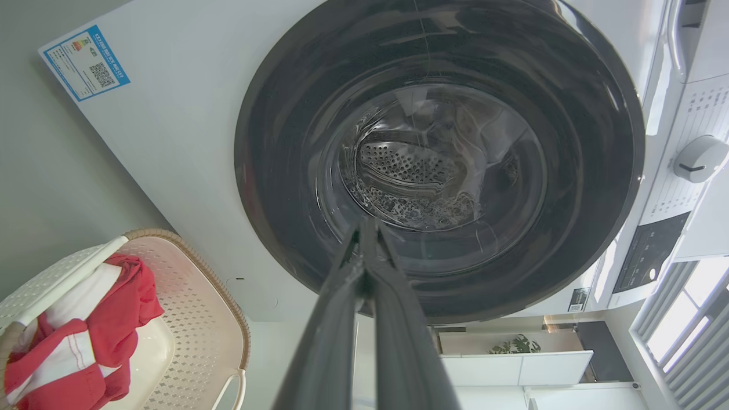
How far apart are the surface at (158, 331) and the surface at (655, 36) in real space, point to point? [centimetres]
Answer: 74.4 cm
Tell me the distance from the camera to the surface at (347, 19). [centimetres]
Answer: 25.2 cm
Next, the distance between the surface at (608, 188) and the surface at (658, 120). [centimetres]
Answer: 9.6 cm
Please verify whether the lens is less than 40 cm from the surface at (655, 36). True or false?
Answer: True
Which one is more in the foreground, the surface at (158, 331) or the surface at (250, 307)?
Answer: The surface at (158, 331)
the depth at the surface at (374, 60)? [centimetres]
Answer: 26.5 cm
